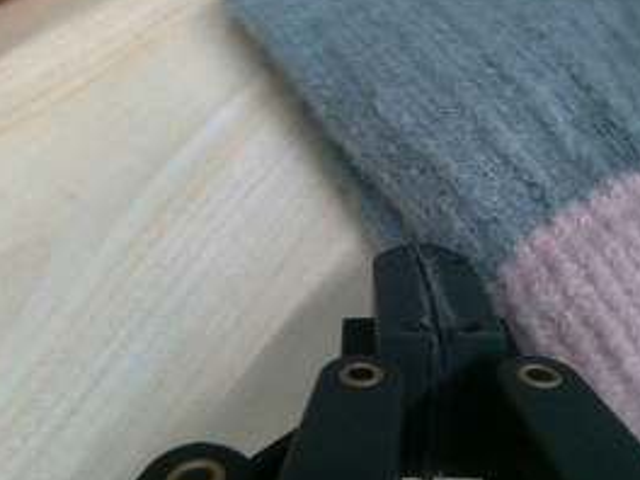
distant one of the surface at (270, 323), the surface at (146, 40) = The surface at (146, 40)
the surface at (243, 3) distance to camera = 14.2 centimetres
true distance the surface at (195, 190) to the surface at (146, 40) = 4.5 centimetres
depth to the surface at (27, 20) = 13.7 centimetres
